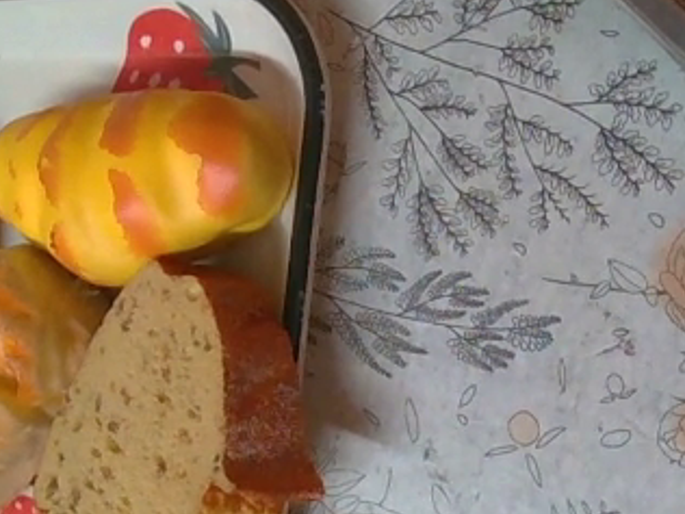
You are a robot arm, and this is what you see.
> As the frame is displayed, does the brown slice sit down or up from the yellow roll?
down
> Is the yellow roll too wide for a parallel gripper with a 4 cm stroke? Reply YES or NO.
YES
